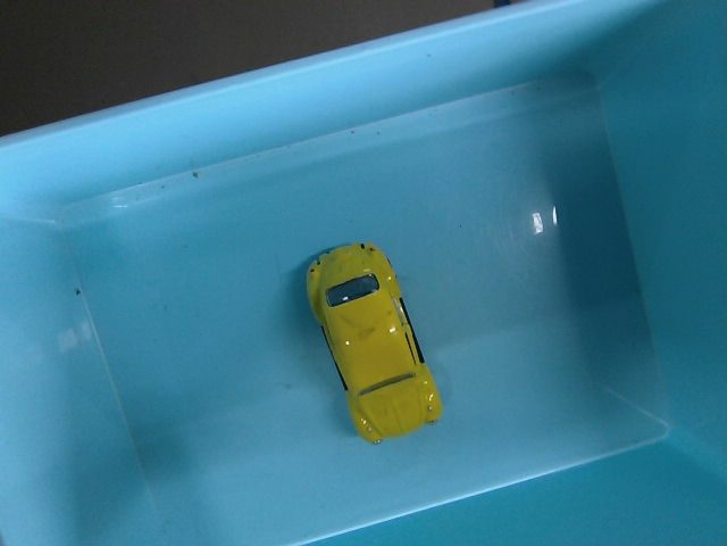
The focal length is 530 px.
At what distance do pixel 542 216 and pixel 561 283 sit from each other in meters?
0.041

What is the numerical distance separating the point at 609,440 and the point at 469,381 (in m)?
0.093

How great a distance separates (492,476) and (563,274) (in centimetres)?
12.6

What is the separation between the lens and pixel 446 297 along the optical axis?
30.4 centimetres

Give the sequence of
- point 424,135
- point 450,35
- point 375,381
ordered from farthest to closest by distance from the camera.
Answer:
point 424,135, point 375,381, point 450,35

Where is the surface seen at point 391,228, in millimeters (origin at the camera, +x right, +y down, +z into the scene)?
(15, -25, 299)

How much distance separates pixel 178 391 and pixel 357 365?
111 millimetres

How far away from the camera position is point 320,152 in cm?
29.6

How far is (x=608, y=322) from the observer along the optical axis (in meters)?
0.310

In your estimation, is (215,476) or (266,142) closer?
(266,142)

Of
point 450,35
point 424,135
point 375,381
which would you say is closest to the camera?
point 450,35

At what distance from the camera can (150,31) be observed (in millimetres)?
302

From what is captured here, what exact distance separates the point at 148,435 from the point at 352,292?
151 mm

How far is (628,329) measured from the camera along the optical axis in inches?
12.23

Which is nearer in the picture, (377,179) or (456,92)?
(456,92)

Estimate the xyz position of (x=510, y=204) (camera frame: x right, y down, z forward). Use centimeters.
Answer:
(8.4, -3.9, 30.2)

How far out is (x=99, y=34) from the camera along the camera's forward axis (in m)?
0.302

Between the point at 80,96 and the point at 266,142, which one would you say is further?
the point at 80,96

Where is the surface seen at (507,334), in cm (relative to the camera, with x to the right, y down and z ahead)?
(8.3, 3.7, 30.7)

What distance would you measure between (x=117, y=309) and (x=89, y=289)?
19 mm

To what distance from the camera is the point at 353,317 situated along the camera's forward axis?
0.267m

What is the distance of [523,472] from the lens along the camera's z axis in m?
0.313

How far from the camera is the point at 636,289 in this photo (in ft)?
1.014
